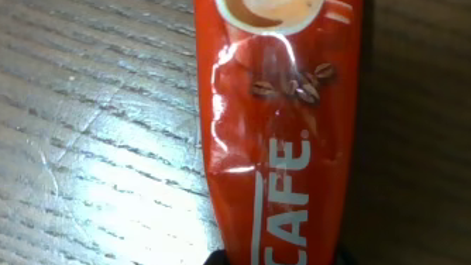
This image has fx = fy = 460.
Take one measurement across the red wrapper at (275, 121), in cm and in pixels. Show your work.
True span ≈ 2.7 cm
Opposite edges: (202, 123), (353, 120)
Span in pixels = sqrt((353 - 202)^2 + (123 - 120)^2) = 151 px
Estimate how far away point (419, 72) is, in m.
0.09
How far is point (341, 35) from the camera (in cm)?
7.7
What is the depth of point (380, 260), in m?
0.10
